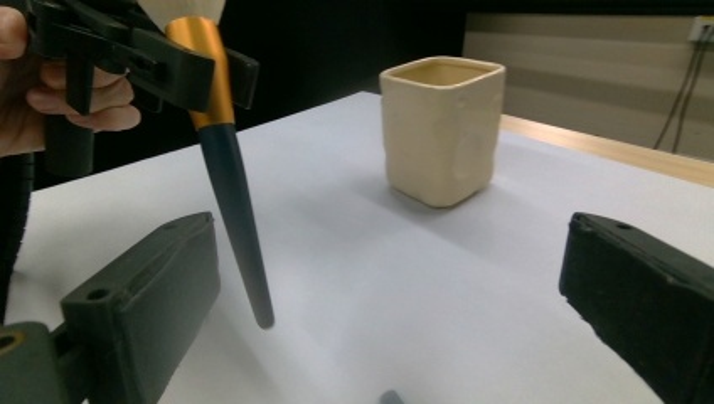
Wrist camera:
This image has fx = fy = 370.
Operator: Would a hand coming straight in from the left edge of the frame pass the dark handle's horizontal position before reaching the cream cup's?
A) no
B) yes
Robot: B
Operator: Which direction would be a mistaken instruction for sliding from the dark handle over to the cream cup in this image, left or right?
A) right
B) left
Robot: B
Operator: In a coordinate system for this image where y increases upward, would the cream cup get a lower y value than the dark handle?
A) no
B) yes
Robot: A
